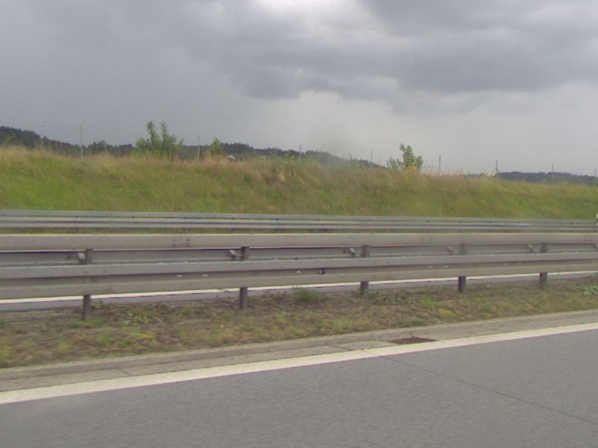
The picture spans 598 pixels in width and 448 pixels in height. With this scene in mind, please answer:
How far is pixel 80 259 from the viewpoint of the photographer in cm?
710

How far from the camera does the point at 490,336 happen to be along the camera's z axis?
7.56 meters

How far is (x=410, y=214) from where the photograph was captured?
1174 inches

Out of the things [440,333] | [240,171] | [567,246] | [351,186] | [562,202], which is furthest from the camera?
[562,202]

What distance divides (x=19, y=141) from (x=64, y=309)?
19.9 m

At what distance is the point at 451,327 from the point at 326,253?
2.04m

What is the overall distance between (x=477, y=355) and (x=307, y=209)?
20.5 meters

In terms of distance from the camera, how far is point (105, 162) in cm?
2604

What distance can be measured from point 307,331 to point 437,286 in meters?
3.52

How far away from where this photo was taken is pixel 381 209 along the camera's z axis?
101 ft

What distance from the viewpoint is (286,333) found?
7.40 meters

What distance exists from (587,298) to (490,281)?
58.2 inches

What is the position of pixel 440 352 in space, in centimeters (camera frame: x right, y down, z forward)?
(143, 126, 675)

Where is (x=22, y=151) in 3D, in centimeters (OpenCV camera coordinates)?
(-1080, -273, 2454)

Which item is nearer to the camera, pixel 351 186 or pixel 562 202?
pixel 351 186

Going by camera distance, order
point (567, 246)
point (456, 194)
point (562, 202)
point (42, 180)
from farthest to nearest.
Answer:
point (562, 202) > point (456, 194) > point (42, 180) > point (567, 246)

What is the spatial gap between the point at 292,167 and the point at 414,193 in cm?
671

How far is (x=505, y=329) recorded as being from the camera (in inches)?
313

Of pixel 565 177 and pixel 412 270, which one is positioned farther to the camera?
pixel 565 177

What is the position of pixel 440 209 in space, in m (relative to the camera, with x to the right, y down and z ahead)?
(7.03, -0.72, 32.86)

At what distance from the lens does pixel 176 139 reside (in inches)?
1373

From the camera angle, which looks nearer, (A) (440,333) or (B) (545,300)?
(A) (440,333)

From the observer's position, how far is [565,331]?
26.3 ft
